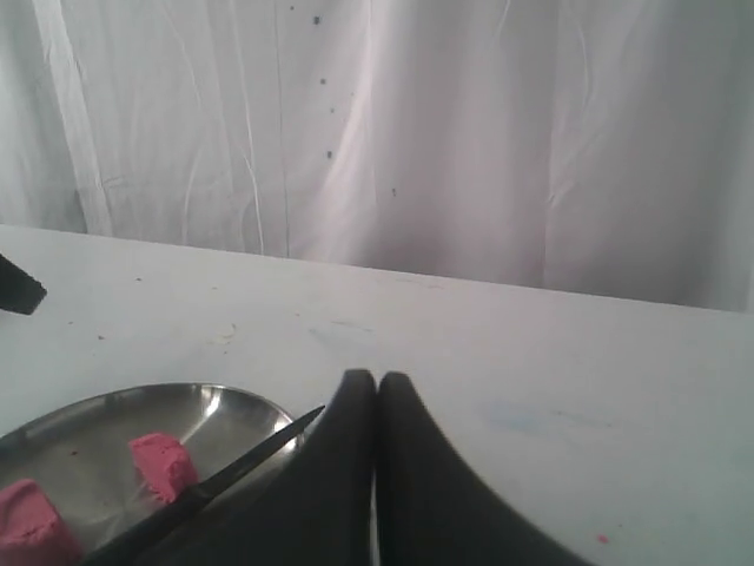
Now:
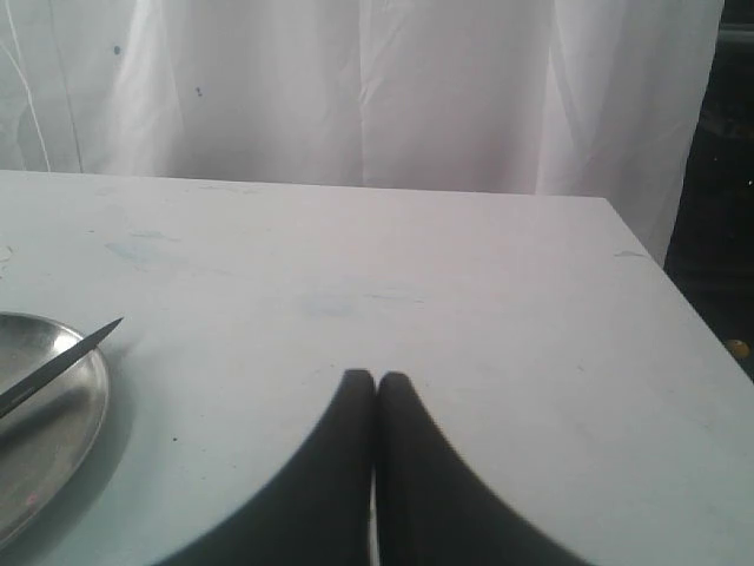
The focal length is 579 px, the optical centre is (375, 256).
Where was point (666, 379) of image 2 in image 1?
out of view
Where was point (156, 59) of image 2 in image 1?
[361, 162]
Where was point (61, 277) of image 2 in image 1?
[271, 355]
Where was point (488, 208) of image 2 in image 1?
[684, 323]
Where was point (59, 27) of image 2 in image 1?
[286, 135]
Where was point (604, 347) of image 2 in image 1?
out of view
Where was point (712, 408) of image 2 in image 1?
out of view
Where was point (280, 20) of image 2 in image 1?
[476, 131]
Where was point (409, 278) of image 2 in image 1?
[595, 397]
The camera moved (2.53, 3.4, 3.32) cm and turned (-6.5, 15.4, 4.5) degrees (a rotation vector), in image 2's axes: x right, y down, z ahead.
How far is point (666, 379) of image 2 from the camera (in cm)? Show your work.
In image 1: out of view, so can't triangulate
Depth by eye: about 40.9 cm
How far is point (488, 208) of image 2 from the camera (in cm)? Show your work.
In image 1: (684, 323)
Lens distortion: small
With the camera's turn undone = (684, 323) rotated by (6.5, -15.4, -4.5) degrees = (506, 237)
Disparity in y = 237 - 208 = 29 px
Pixels from centre = 237 - 256 = -19 px
Depth = (focal length * move down - pixels from centre * move ahead) / disparity = (579 * 3.4 - (-19) * 3.32) / 29 = (1968.6 - (-63.08)) / 29 = 2031.68 / 29 = 70.1 cm
